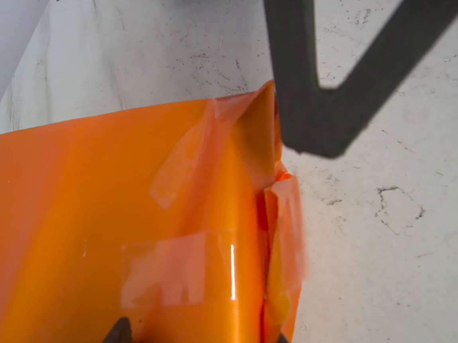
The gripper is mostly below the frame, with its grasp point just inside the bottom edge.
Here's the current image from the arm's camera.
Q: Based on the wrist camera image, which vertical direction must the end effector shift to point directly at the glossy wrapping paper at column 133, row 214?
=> up
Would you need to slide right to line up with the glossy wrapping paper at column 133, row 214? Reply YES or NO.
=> NO
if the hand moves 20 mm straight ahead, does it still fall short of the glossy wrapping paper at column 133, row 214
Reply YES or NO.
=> YES
